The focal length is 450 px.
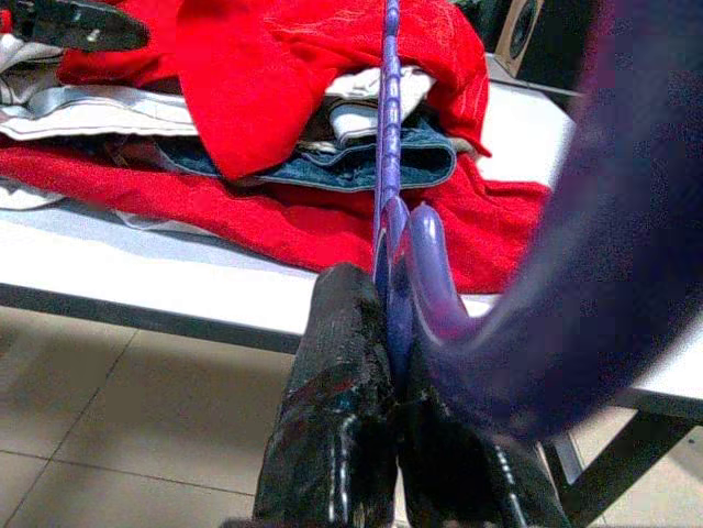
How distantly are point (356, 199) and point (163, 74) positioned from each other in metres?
0.159

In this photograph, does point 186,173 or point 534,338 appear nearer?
point 534,338

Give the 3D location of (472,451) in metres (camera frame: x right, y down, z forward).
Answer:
(0.016, 0.025, 0.057)

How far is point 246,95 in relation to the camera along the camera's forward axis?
26.4 centimetres

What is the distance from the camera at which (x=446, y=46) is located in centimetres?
30.0

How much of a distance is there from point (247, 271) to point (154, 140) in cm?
10.3

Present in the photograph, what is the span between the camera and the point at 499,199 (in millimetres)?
339

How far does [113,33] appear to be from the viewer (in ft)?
0.819

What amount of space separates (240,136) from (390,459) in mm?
228

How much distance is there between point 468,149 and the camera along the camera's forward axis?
0.367m

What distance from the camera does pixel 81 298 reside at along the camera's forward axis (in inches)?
8.67

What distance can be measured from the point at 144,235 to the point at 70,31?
11.7 cm

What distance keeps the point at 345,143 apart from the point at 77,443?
86.4 centimetres

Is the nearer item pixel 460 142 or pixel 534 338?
pixel 534 338

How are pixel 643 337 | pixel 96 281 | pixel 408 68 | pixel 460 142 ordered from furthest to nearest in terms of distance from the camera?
1. pixel 460 142
2. pixel 408 68
3. pixel 96 281
4. pixel 643 337

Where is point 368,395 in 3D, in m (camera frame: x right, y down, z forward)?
(0.003, 0.018, 0.058)

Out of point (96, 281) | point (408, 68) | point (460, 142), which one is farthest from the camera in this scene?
point (460, 142)

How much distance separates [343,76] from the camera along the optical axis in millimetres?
283

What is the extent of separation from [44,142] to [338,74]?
184 millimetres

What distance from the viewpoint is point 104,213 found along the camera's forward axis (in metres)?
0.266

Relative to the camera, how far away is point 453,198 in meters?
0.303

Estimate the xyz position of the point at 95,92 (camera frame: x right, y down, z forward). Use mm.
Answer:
(-163, -107, 281)

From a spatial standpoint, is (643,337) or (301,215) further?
(301,215)
